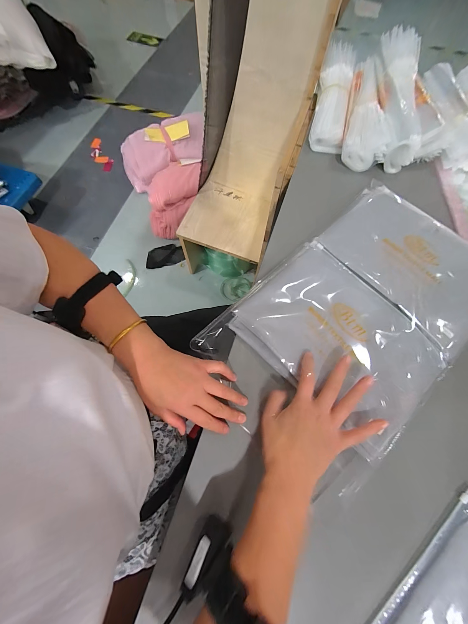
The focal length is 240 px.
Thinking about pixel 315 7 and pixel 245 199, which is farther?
pixel 245 199

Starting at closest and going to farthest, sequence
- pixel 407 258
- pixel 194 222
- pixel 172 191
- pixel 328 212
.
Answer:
pixel 407 258 → pixel 328 212 → pixel 194 222 → pixel 172 191

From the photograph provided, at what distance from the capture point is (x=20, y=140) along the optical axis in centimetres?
146.2

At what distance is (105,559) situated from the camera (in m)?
0.175

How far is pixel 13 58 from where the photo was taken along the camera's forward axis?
1.150 m

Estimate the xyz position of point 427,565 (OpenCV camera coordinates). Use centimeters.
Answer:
(24.5, 32.2, 29.8)

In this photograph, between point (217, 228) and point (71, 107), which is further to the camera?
point (71, 107)

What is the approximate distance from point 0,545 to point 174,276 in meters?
1.162

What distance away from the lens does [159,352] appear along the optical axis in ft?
1.097

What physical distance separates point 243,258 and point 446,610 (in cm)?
85.8

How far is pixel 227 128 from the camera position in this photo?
0.801m

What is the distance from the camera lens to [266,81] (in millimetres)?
662

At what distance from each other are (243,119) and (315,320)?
75.7cm

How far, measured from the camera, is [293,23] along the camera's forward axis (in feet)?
1.795

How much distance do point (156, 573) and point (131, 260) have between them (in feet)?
3.877

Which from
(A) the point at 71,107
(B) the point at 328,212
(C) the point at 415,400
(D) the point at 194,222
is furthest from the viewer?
(A) the point at 71,107

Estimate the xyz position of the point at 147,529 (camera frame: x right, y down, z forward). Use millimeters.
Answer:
(-125, 316, 341)

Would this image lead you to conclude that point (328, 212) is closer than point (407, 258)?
No

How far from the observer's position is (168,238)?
1.215 meters

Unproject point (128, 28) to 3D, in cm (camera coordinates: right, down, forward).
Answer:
(-82.2, -221.1, 183.8)

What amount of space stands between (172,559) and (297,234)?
0.540 metres

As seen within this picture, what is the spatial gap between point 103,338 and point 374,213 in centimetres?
52.0

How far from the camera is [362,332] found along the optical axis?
0.370 meters
